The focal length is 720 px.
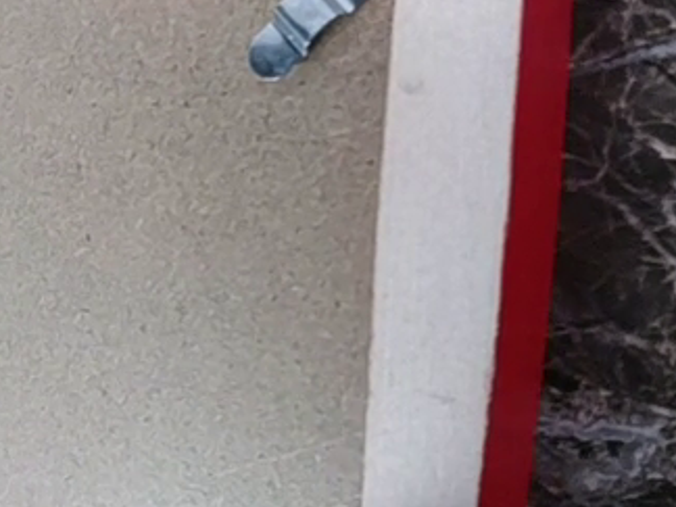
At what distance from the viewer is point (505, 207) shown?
76 millimetres

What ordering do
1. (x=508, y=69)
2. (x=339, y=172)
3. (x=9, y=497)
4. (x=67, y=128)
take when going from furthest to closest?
(x=9, y=497) → (x=67, y=128) → (x=339, y=172) → (x=508, y=69)

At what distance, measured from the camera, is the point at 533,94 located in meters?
0.078

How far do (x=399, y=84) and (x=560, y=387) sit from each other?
1.78 inches

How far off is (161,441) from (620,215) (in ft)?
0.269

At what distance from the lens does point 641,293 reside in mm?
85

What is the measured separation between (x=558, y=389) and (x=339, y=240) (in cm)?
3.6

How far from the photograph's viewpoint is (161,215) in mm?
113

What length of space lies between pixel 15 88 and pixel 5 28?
1.5cm

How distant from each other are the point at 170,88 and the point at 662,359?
0.274ft

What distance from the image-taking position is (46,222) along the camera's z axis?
0.129 meters

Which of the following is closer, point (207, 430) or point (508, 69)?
point (508, 69)

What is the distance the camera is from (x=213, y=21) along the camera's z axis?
0.346 ft

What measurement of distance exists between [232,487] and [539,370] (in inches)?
2.09

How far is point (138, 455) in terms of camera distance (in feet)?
0.396

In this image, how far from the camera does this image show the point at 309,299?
0.327 ft

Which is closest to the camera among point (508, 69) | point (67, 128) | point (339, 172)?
point (508, 69)

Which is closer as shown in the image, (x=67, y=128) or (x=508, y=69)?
(x=508, y=69)

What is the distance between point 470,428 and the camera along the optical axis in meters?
0.080

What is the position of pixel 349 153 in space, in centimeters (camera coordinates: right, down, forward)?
(0.1, -1.3, 9.5)

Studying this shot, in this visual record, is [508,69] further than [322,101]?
No

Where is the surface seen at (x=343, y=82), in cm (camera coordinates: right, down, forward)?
(0.1, -2.3, 9.5)

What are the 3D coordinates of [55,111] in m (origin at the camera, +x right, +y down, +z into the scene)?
(-0.054, -0.026, 0.127)
